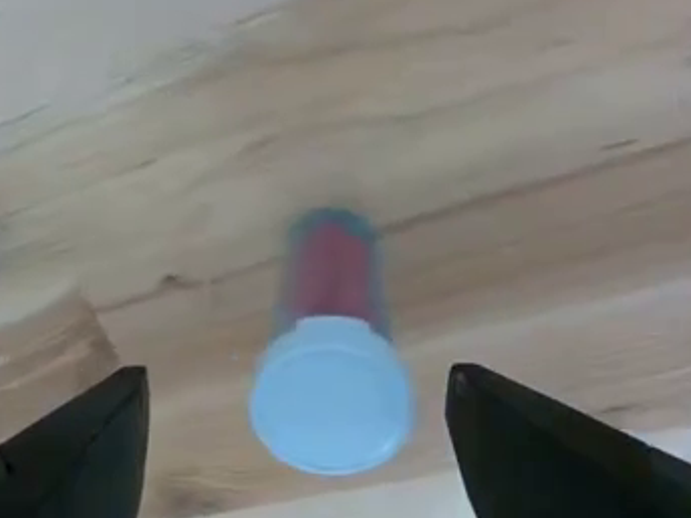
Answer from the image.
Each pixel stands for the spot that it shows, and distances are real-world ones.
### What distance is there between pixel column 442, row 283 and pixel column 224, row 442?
7.6 cm.

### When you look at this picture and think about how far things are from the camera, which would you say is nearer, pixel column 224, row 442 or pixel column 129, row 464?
Pixel column 129, row 464.

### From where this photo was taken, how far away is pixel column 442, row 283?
16.1 cm.

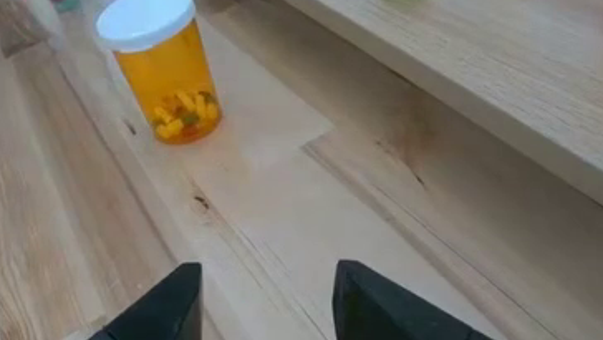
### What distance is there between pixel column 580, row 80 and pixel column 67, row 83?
28.3 cm.

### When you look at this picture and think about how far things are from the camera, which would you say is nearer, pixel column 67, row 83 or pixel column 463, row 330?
Pixel column 463, row 330.

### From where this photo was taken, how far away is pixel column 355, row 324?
9.2 cm.

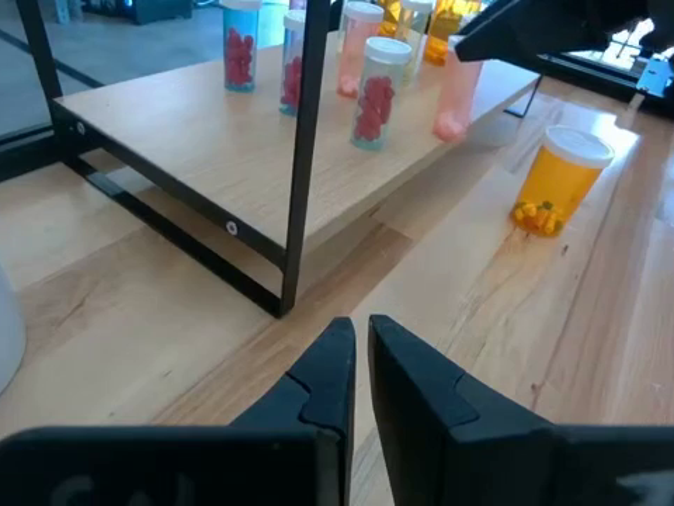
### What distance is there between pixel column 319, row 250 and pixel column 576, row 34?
18.4 cm.

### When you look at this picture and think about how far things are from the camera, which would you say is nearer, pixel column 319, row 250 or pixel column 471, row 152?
Pixel column 319, row 250.

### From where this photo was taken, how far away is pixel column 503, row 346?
24.1 cm.

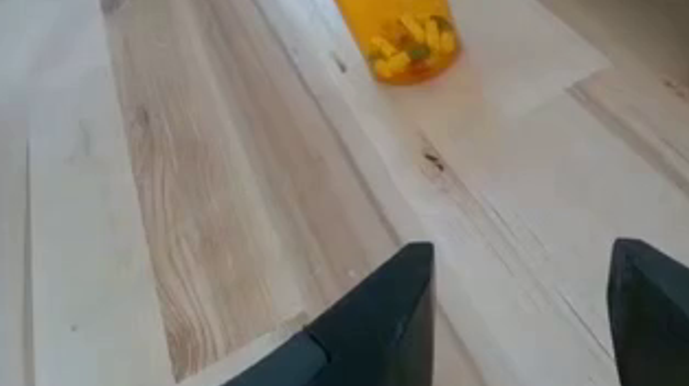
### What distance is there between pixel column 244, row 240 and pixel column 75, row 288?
6.4 cm.

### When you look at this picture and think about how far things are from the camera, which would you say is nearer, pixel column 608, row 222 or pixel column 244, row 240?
Pixel column 608, row 222.

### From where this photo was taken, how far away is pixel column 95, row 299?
26.2 cm.

